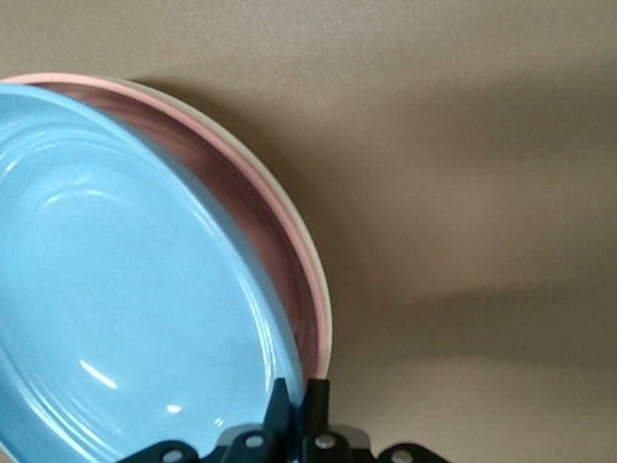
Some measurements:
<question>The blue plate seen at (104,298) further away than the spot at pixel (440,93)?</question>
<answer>yes</answer>
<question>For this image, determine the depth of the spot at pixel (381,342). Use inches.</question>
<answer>roughly 8.5in</answer>
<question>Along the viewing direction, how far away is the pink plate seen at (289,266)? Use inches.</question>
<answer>roughly 7.5in</answer>
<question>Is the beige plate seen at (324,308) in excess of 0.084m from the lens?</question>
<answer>yes</answer>
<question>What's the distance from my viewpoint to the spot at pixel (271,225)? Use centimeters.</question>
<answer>roughly 18.6cm</answer>
